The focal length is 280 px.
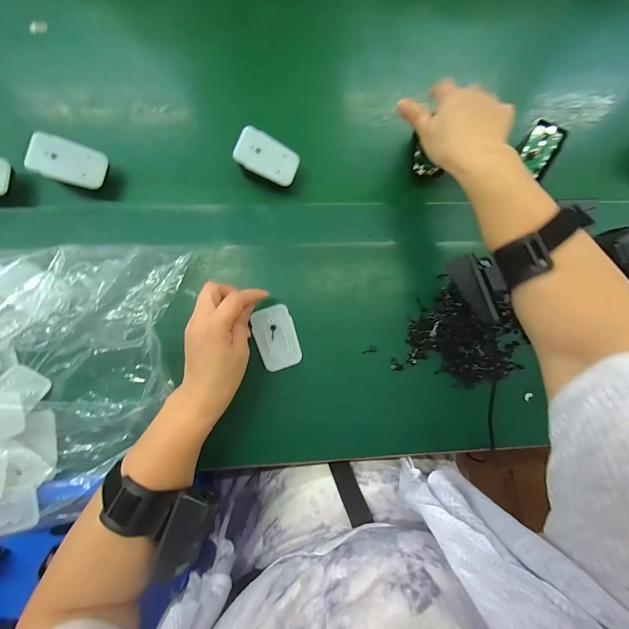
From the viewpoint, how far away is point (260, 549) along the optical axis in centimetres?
30.0

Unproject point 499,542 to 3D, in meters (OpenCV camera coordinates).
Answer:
(0.126, 0.156, 0.193)

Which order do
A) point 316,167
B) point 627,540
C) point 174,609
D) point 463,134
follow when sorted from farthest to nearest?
point 316,167 > point 463,134 > point 174,609 > point 627,540

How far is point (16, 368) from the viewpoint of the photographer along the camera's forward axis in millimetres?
290

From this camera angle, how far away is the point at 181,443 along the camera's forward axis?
246 mm

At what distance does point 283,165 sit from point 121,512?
361 millimetres

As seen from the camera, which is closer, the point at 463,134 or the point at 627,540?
the point at 627,540

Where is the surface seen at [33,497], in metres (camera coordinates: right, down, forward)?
(-0.265, 0.173, 0.267)

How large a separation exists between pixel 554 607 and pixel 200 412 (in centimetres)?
25.6

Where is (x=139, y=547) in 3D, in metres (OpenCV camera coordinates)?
(-0.144, 0.191, 0.233)

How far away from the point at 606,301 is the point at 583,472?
119 millimetres

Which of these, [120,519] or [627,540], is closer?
[627,540]

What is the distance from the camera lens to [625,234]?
299 mm

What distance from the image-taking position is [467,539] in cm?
19.1

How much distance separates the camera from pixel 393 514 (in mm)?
292

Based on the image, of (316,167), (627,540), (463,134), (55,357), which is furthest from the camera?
(316,167)

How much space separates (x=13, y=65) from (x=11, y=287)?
994mm

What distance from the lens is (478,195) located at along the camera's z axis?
24.9 cm

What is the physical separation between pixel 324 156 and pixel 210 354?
25.22 inches

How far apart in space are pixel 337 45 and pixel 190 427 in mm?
737

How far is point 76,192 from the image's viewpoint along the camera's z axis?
12.83 inches

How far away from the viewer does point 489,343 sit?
0.333m

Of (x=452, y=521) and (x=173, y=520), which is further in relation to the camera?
(x=173, y=520)
